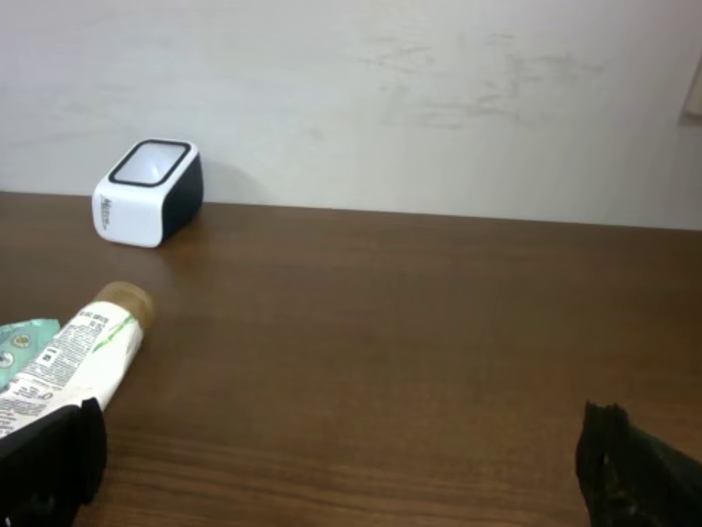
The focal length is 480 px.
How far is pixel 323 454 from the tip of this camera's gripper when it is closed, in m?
0.216

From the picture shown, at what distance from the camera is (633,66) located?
0.525 m

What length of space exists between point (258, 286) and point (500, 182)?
333mm

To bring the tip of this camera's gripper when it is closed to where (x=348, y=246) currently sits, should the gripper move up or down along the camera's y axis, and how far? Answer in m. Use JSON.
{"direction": "up", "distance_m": 0.054}

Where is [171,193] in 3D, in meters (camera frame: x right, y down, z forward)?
(-0.197, -0.076, 0.512)

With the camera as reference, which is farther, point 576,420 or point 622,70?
point 622,70

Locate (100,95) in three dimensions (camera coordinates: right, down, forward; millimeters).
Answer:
(-316, -211, 579)

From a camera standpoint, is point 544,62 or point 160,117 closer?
point 544,62

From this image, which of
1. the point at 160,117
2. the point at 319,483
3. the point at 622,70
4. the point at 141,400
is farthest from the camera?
the point at 160,117

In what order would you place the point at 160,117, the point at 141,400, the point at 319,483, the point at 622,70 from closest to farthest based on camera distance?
the point at 319,483, the point at 141,400, the point at 622,70, the point at 160,117

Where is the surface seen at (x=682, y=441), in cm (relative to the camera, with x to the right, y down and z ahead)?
(21.6, 11.6, 31.8)

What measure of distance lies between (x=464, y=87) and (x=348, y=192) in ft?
0.611

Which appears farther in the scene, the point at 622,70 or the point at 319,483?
the point at 622,70

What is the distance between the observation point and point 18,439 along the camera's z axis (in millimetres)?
74

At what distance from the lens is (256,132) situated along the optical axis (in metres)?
0.588

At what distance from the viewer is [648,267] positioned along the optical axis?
1.723 ft

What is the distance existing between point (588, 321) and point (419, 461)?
22.9 centimetres

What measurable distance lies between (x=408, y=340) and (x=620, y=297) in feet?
0.738

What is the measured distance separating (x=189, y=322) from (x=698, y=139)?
0.591 m

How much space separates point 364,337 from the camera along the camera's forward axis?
396 mm

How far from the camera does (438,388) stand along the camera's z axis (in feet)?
1.142

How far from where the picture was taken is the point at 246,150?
0.601 metres

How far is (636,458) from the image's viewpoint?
3.03 inches

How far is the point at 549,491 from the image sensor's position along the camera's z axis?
28.0 centimetres

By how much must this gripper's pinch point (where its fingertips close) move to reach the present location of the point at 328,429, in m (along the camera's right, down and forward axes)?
(-0.010, 0.074, 0.216)

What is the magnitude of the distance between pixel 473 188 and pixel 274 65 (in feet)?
0.933

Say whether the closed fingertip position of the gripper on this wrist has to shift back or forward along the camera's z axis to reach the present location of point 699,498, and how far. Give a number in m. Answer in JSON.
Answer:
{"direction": "back", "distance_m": 0.030}
